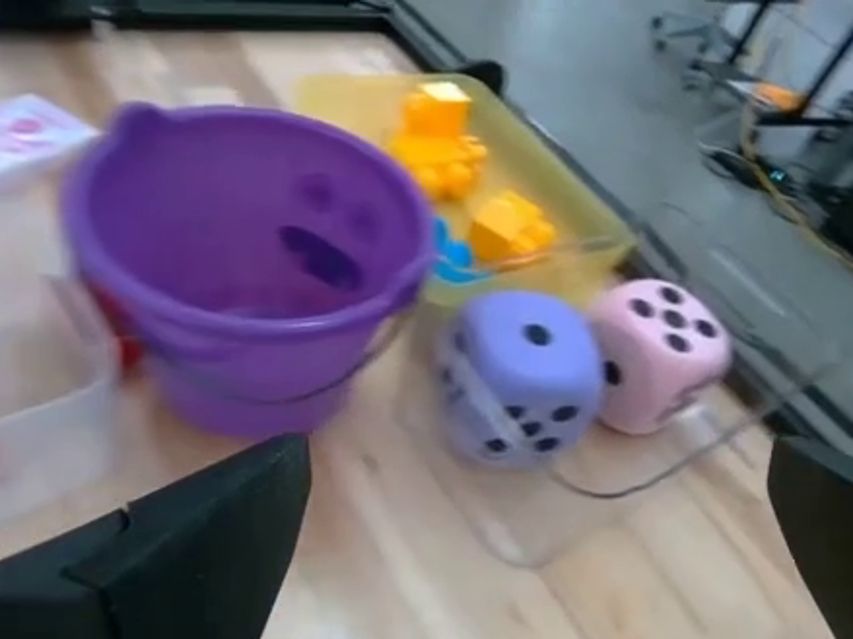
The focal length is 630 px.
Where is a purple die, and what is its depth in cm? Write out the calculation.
Pixel: (515, 348)
Edges: (444, 390), (600, 365)
Size in pixels = sqrt((600 - 444)^2 + (390 - 365)^2) = 158 px
Real size ≈ 9.1 cm
Depth = focal length * real size / size in pixels = 630 * 9.1 / 158 = 36.3 cm
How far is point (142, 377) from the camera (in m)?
0.369
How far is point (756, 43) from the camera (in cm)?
336.5
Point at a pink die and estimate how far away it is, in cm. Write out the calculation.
Pixel: (663, 338)
Edges: (656, 281), (668, 422)
Size in pixels = sqrt((668 - 656)^2 + (422 - 281)^2) = 142 px
Real size ≈ 9.7 cm
Depth = focal length * real size / size in pixels = 630 * 9.7 / 142 = 43.0 cm
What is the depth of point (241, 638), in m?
0.084
